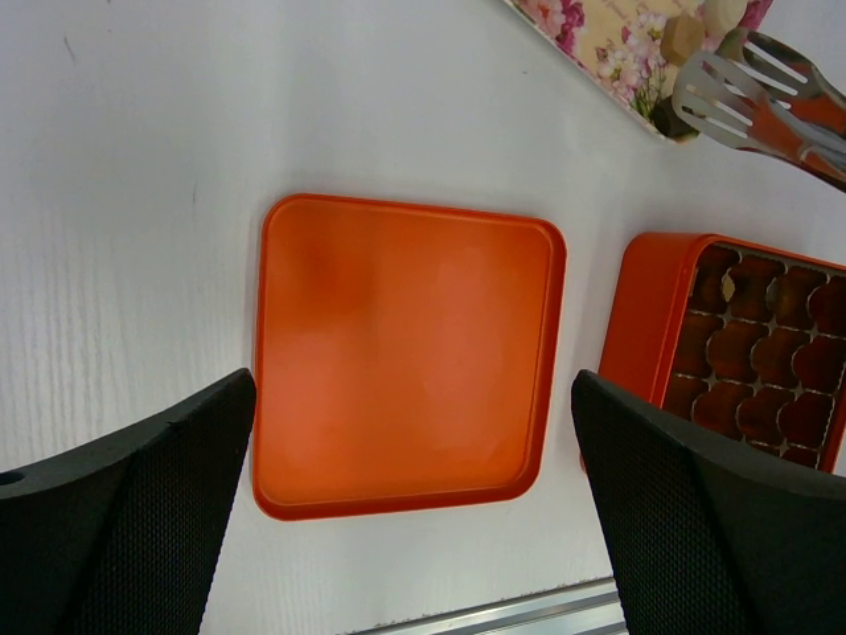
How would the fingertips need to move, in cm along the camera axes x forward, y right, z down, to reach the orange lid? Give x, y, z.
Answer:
16.1, -0.5, -2.0
